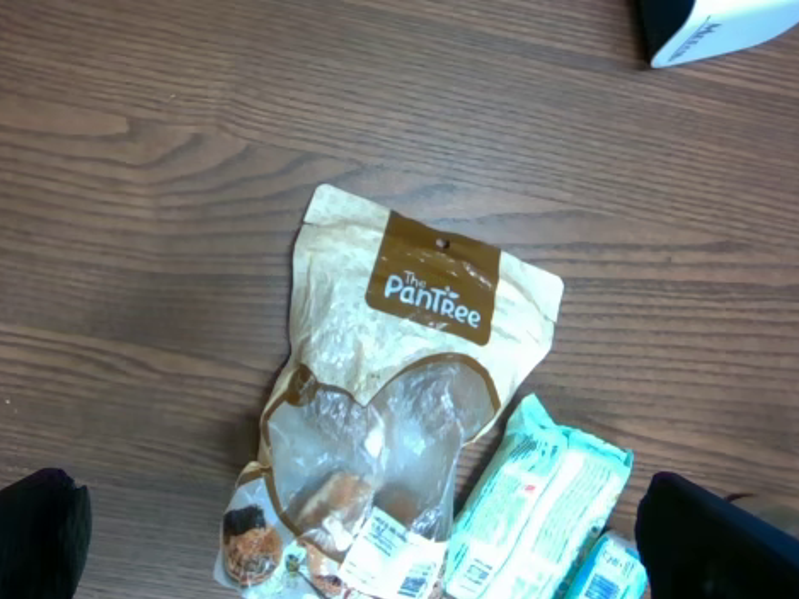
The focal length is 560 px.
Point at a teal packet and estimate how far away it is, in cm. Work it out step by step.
Position in the image: (542, 499)
Edge pixels: (476, 489), (585, 546)
Size in pixels = sqrt((585 - 476)^2 + (546 - 489)^2) = 123 px
Real size ≈ 6.8 cm
Distance = focal length * real size / size in pixels = 560 * 6.8 / 123 = 31.0 cm
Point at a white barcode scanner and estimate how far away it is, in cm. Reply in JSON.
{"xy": [694, 28], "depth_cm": 28.6}
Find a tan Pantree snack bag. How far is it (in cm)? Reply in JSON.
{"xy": [425, 312], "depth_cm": 28.5}
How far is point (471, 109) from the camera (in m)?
0.321
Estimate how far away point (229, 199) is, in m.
0.309
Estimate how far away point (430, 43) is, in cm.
31.8
